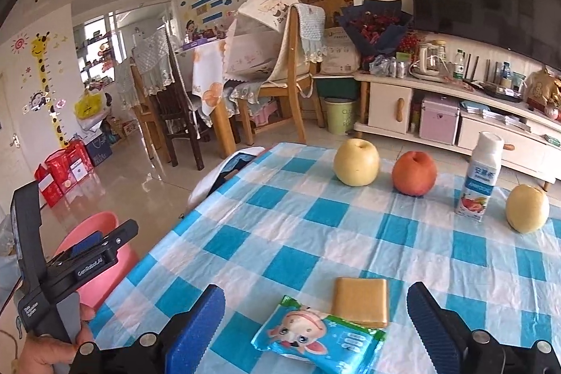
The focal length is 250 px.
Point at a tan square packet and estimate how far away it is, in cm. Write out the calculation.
Location: (360, 302)
Opposite edges: (331, 301), (388, 303)
Size in pixels = sqrt((388 - 331)**2 + (303 - 301)**2) = 57 px
Real size ~ 6.2 cm
Depth = focal length * real size / size in pixels = 250 * 6.2 / 57 = 27.2 cm
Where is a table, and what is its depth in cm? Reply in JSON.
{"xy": [276, 235], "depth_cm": 35.4}
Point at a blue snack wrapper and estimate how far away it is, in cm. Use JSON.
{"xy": [321, 336], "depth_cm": 21.7}
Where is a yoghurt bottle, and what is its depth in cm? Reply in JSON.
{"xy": [480, 182], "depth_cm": 30.5}
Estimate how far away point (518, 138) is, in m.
1.00
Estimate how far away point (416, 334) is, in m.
0.23
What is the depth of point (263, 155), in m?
0.54
